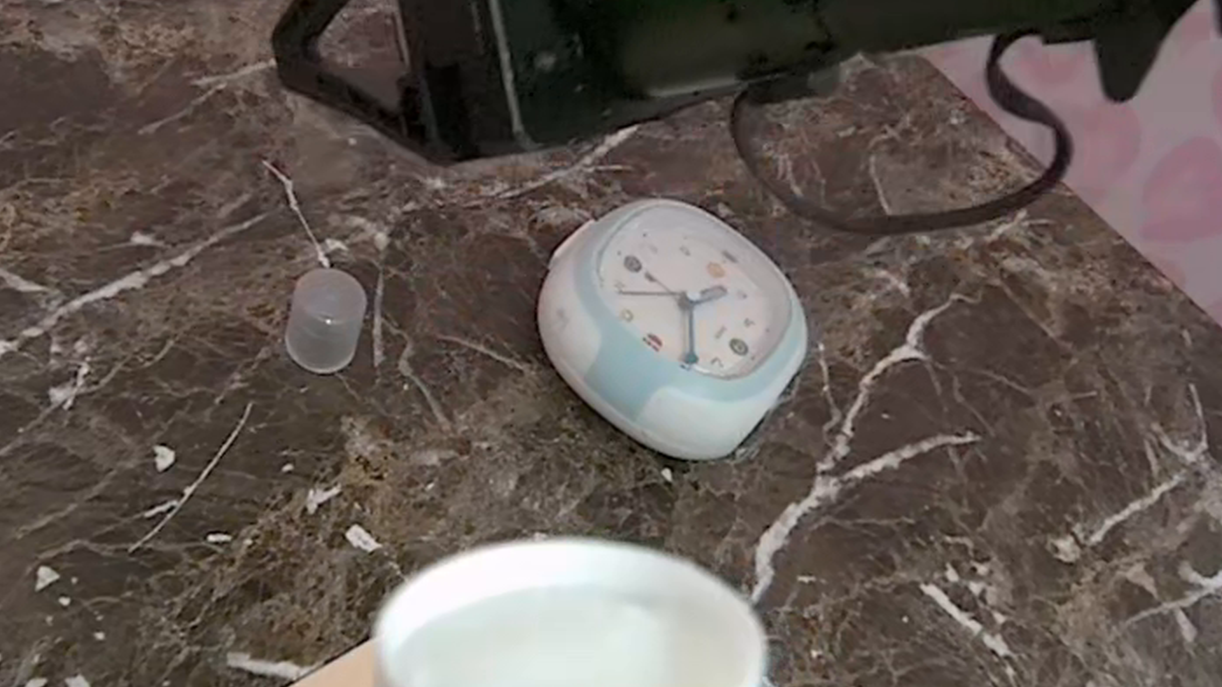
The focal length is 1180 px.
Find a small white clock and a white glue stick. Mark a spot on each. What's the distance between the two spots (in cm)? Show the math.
Small white clock: at (670, 313), depth: about 44.9 cm
White glue stick: at (565, 663), depth: about 7.0 cm
Gap across the image: about 6.1 cm
Depth gap = 44.9 - 7.0 = 37.9 cm
Total distance = sqrt(gap across the image^2 + depth gap^2) = sqrt(6.1^2 + 37.9^2) = 38.4 cm
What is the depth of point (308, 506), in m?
0.386
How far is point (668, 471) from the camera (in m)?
0.443
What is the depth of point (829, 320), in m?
0.524
